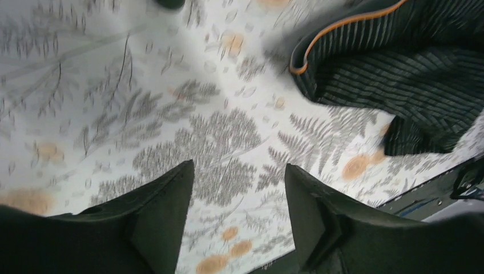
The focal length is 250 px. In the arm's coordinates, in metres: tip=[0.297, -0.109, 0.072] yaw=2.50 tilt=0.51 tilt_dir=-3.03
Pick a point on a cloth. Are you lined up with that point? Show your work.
Cloth: pixel (392, 60)
Where the gripper would land: (210, 126)
Offset right in the image ≈ 0.150 m
Offset up in the image ≈ 0.047 m
Image right, in the arm's axes = (cos(yaw), sin(yaw)) = (cos(2.50), sin(2.50)) = (-0.801, 0.598)
Image up, in the arm's axes = (-sin(yaw), cos(yaw)) = (-0.598, -0.801)
Move = offset right · image right + offset up · image up = 0.150 · (-0.801, 0.598) + 0.047 · (-0.598, -0.801) = (-0.148, 0.052) m
Goal = tip + move = (0.297, -0.109) + (-0.148, 0.052) = (0.149, -0.057) m
Distance to move = √((-0.148)² + 0.052²) = 0.157 m
Lined up (within 0.02 m)? 0.157 ≥ 0.02, so no
